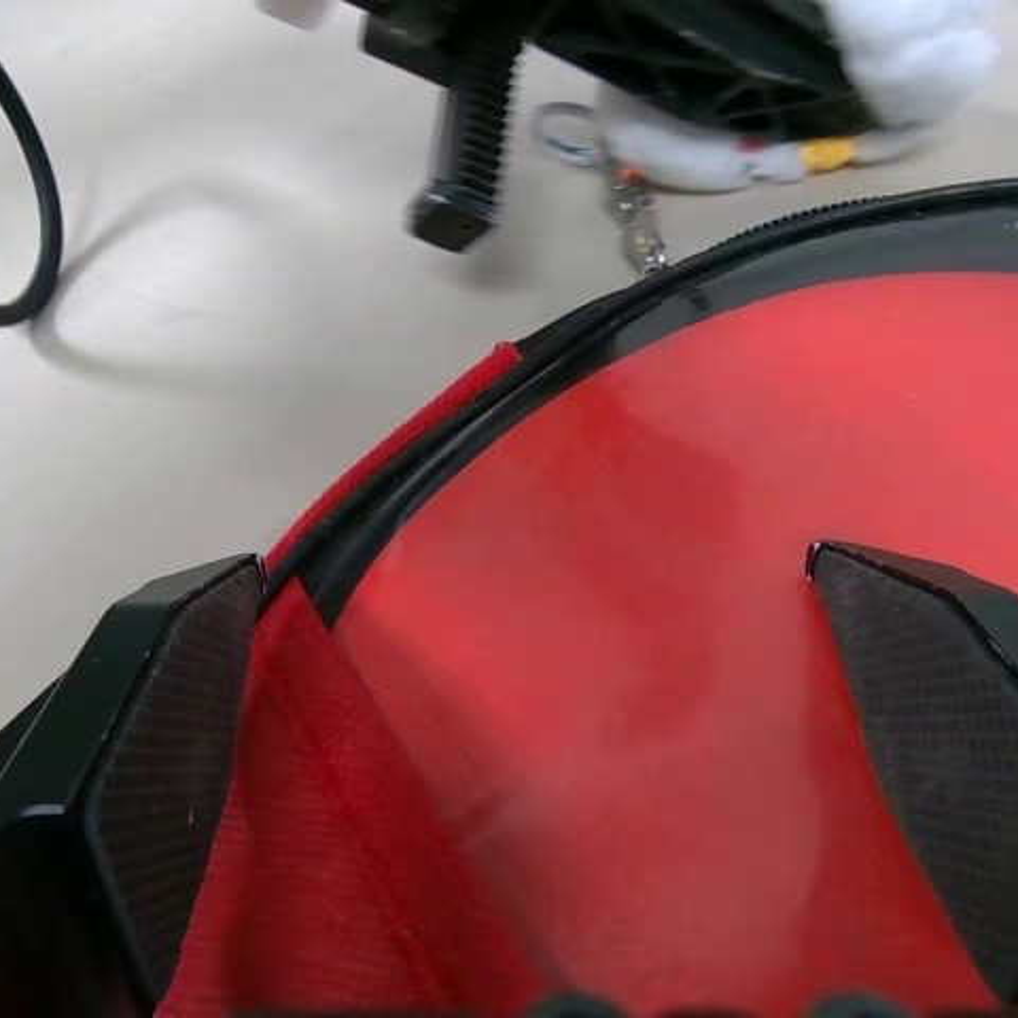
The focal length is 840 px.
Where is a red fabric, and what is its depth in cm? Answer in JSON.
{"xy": [503, 359], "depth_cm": 12.5}
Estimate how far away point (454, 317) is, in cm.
15.5
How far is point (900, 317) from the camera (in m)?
0.124
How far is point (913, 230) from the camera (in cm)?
13.2
